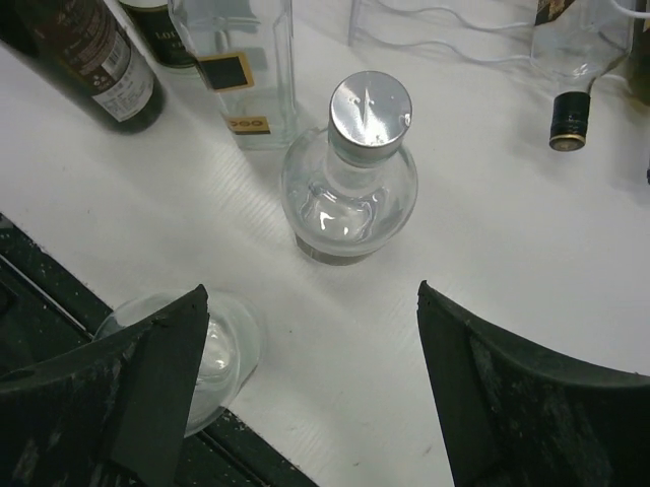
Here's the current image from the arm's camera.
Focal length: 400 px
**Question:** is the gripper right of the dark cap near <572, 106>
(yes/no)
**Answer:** No

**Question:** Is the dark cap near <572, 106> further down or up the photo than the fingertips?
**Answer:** The dark cap near <572, 106> is further up in the photo.

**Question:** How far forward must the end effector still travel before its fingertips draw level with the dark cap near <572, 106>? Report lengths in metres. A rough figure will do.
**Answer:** The fingertips would draw level with the dark cap near <572, 106> after a forward move of 0.24 metres.

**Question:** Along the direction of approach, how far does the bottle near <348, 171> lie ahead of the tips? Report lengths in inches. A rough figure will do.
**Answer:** To be level with the bottle near <348, 171>, the gripper must still advance 3 inches.

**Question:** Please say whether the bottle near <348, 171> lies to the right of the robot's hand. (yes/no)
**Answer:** Yes

